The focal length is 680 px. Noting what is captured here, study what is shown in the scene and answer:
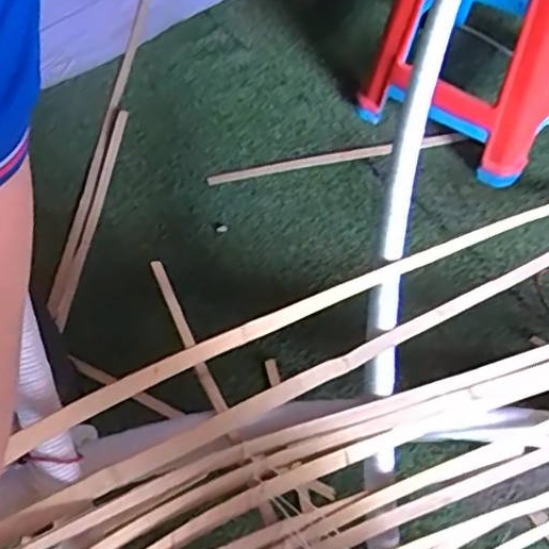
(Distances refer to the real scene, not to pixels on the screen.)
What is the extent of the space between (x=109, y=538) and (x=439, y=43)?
2.766 feet

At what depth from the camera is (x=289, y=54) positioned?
65.48 inches

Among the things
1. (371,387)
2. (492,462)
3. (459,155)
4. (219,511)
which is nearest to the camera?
(219,511)

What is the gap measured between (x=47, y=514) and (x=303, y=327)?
2.441ft

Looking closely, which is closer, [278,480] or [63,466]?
[63,466]

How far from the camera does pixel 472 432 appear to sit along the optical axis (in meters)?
1.07

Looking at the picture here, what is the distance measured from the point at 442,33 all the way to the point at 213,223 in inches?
22.54

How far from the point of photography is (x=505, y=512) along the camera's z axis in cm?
108.0

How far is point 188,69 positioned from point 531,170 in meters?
0.81

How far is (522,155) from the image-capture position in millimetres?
1454

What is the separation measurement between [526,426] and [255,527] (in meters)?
0.55

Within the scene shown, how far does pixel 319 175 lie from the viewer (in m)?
1.47

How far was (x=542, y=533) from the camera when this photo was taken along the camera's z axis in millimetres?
1085

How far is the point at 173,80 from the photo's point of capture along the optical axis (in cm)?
160.4

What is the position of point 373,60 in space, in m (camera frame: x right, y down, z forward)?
(0.210, -0.463, 1.513)

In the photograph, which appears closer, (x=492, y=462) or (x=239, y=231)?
(x=492, y=462)

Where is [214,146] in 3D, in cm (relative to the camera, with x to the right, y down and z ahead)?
(-13.7, -28.5, 151.9)

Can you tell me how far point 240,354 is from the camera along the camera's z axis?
4.141 feet

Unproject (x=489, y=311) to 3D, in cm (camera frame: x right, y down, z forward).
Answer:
(39.4, 6.9, 132.2)

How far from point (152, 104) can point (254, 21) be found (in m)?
0.39

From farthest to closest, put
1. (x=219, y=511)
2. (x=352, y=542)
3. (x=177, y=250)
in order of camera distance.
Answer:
(x=177, y=250) → (x=352, y=542) → (x=219, y=511)

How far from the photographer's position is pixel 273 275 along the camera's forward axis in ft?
4.42

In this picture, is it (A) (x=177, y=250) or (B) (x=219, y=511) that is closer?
(B) (x=219, y=511)
